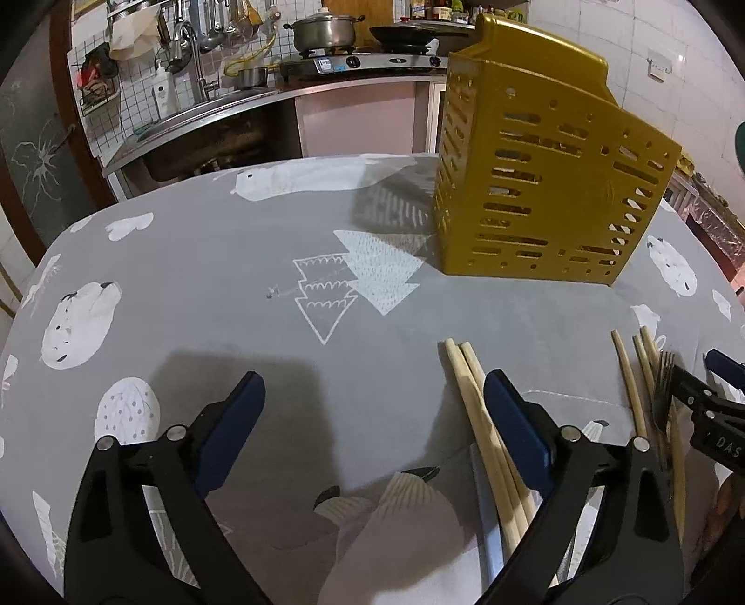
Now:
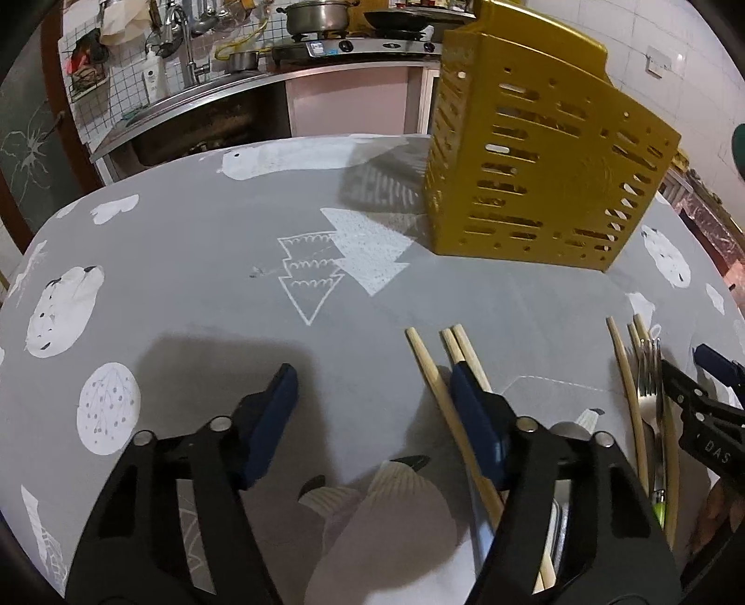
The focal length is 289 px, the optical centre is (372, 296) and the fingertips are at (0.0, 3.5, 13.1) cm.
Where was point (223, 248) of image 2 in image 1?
[239, 269]
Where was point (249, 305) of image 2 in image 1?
[265, 324]
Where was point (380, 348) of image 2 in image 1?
[393, 365]
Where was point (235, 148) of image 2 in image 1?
[248, 168]
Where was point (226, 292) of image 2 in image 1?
[243, 312]
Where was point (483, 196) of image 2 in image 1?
[489, 217]
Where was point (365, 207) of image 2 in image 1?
[376, 228]
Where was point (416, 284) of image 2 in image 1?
[425, 304]
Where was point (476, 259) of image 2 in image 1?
[484, 278]
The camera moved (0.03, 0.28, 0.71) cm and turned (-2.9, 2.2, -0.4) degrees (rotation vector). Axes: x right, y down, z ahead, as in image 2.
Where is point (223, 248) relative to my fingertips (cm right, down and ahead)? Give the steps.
Match in image 1: (239, 269)
Lens distortion: too large to triangulate
Depth by eye ≈ 16.7 cm
Right of the camera ≈ -9.6 cm
Down from the camera ≈ -3.1 cm
Offset = (right, down, depth) − fingertips = (-9.6, -3.1, 16.7) − (0.0, 3.5, 13.1) = (-9.6, -6.6, 3.6) cm
Would closing now pinch that exact spot? no
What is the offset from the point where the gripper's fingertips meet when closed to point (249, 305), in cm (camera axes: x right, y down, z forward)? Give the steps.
Match in image 1: (265, 324)
Lens distortion: small
With the camera's turn undone = (265, 324) rotated by (2.9, -2.2, 0.4) degrees = (252, 309)
Disparity in y = 309 − 305 = 4 px, too small to triangulate
Depth by eye ≈ 14.3 cm
Right of the camera ≈ -6.5 cm
Down from the camera ≈ 0.4 cm
Offset = (right, down, depth) − fingertips = (-6.5, 0.4, 14.3) − (0.0, 3.5, 13.1) = (-6.5, -3.1, 1.2) cm
Would closing now pinch that exact spot? no
